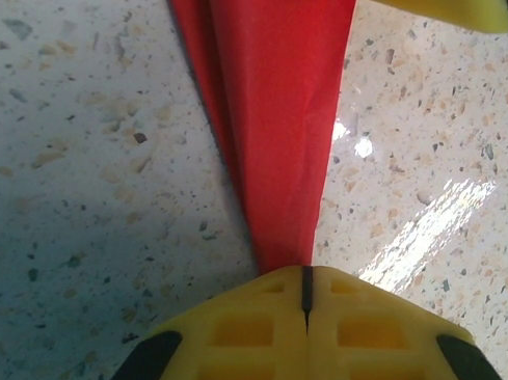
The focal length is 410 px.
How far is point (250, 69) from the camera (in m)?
0.078
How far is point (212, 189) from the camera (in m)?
0.083
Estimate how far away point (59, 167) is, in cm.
7.0
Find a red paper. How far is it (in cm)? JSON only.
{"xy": [264, 22], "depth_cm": 7.8}
